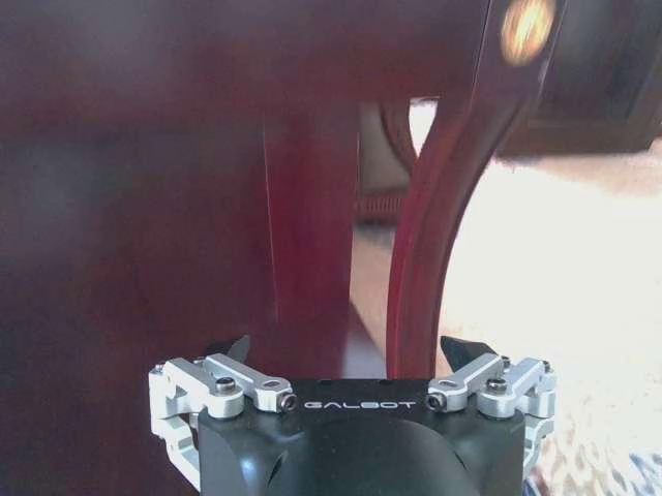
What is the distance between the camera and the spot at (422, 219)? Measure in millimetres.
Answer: 452 mm
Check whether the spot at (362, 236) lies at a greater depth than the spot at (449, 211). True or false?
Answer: True
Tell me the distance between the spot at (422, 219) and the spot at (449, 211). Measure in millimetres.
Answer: 31 mm
